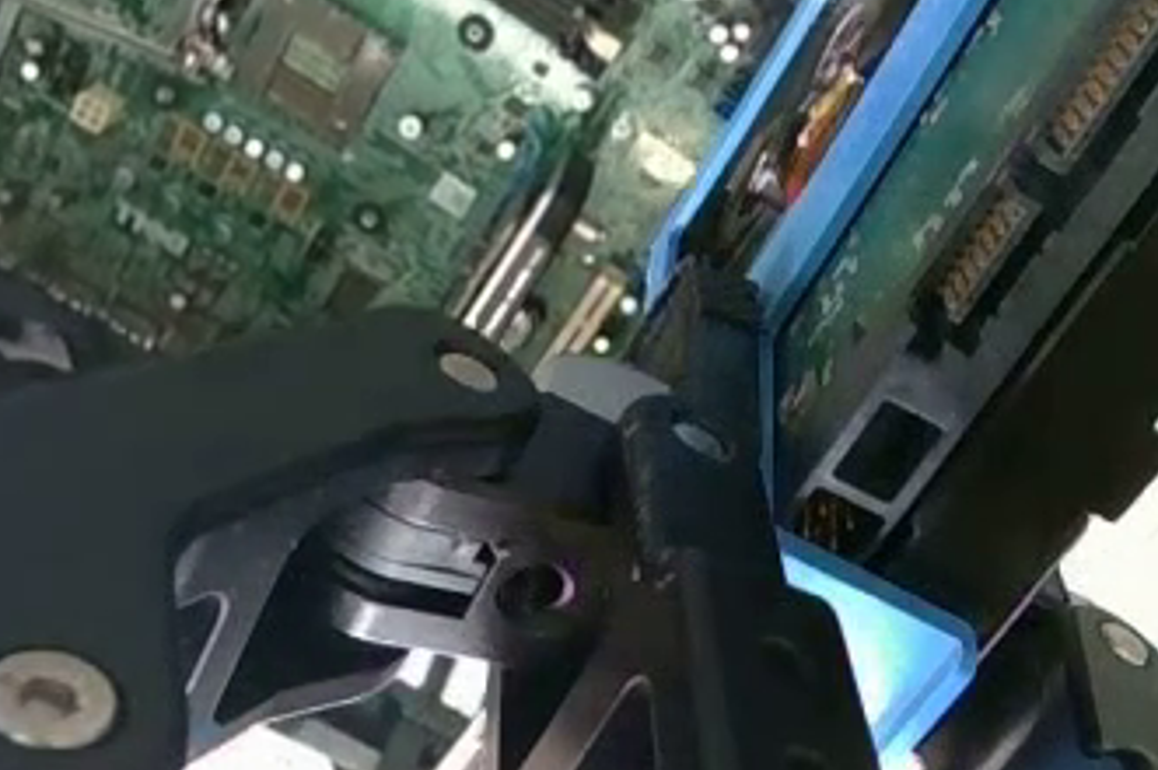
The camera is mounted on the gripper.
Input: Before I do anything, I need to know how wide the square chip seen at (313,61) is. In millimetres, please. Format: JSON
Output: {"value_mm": 44}
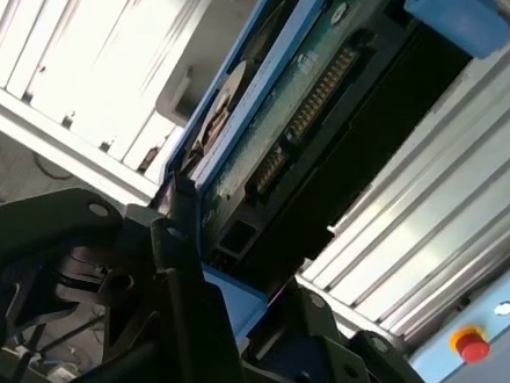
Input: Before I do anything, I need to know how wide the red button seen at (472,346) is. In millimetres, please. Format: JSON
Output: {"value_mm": 33}
